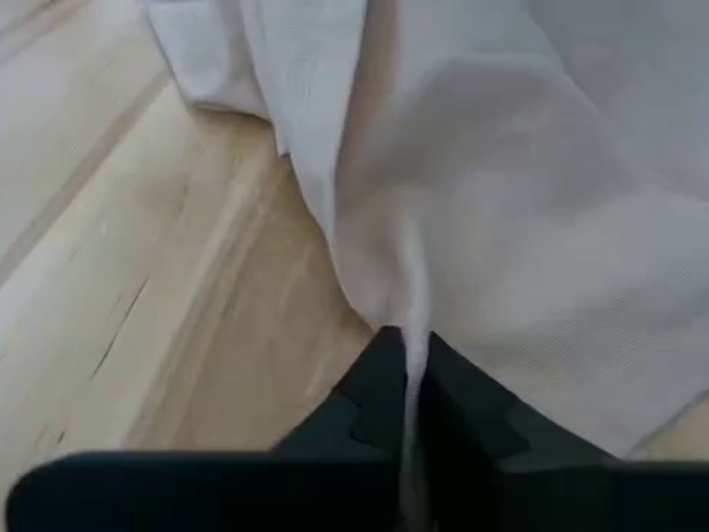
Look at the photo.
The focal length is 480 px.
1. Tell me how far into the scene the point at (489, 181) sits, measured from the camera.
around 12.9 centimeters
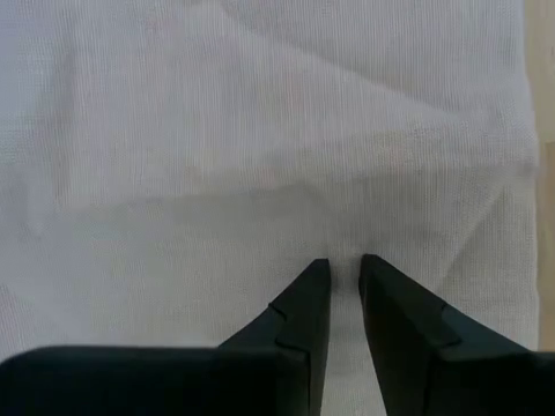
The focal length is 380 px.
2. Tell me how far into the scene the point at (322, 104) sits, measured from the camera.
around 10.1 centimeters
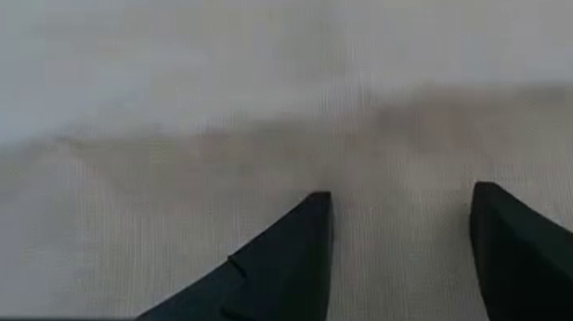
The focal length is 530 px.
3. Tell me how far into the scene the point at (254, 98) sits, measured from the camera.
around 11.1 centimeters
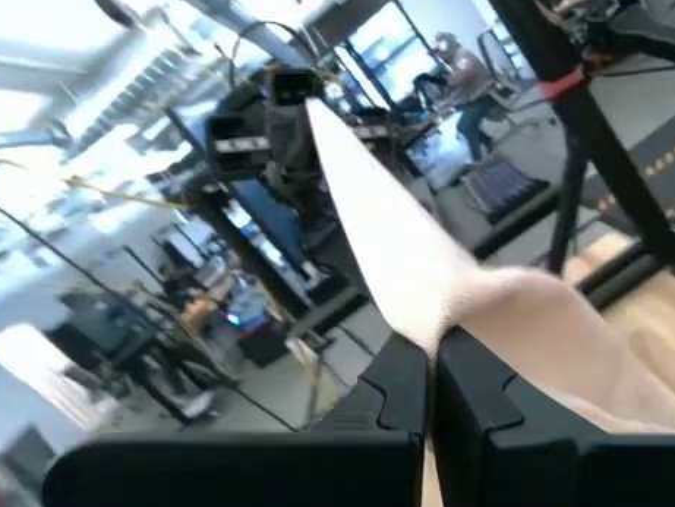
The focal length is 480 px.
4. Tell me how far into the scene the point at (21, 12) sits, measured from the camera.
around 411.5 centimeters
